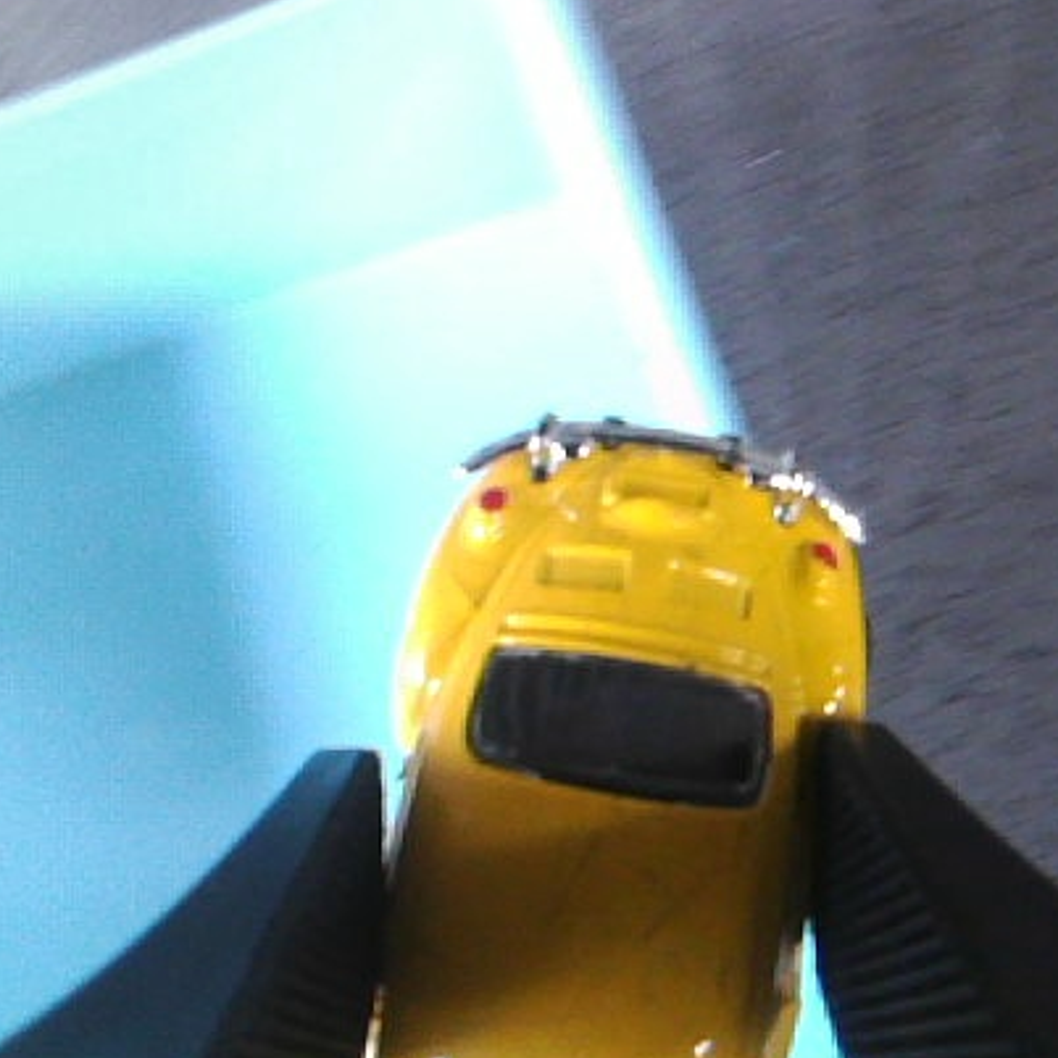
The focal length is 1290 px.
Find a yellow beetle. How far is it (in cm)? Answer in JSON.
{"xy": [635, 619], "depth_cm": 11.2}
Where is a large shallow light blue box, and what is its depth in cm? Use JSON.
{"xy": [153, 338], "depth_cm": 35.8}
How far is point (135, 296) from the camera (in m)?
0.33
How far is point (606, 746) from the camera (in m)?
0.11
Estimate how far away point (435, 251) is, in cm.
35.1
